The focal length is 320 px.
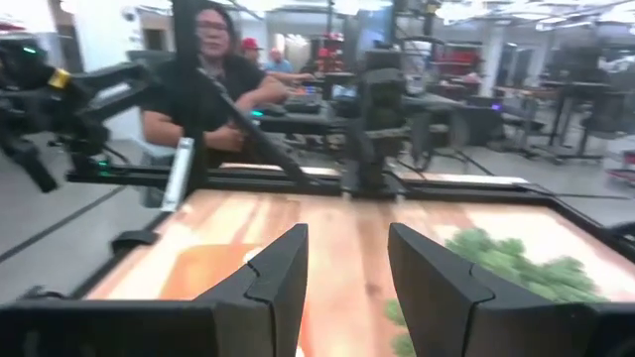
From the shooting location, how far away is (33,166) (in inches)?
21.89

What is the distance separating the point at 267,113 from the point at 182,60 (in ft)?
2.077

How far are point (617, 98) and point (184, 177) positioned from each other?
521.2 centimetres

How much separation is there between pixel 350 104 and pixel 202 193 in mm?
357

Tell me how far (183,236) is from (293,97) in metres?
1.025

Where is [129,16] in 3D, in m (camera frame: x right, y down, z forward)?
(-1.894, -1.640, 3.176)

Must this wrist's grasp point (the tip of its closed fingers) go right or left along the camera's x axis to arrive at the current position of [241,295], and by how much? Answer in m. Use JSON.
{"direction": "left", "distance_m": 0.025}

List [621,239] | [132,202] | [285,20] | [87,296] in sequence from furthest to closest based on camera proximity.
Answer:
[285,20]
[132,202]
[621,239]
[87,296]

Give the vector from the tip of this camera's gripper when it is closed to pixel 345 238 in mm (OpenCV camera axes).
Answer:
(32, 74, 396)

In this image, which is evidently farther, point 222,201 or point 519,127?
point 519,127

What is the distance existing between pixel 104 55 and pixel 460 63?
4.297 metres

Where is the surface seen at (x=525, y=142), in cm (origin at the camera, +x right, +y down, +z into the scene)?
(284.2, -51.7, 436.6)

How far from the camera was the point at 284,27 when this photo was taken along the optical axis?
3325 mm

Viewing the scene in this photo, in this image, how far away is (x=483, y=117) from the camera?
4.313 metres

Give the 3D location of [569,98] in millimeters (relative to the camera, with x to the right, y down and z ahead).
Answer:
(3229, -1047, 4084)

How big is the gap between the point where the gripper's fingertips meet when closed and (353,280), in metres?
0.319

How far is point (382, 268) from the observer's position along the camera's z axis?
43.5cm

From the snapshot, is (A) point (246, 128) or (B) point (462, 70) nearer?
(A) point (246, 128)

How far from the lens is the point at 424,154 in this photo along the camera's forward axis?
1.454 ft

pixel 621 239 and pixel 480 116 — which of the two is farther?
pixel 480 116

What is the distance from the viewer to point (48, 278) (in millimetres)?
1509

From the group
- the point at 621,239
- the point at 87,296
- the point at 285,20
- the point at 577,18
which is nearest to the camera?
the point at 87,296

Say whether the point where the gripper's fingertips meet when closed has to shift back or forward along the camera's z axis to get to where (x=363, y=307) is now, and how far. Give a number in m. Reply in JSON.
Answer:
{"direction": "forward", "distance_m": 0.253}

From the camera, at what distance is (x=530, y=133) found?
4.344 metres

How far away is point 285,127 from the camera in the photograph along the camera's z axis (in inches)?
45.74

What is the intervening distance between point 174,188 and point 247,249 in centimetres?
31.0

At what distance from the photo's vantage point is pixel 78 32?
3.179m
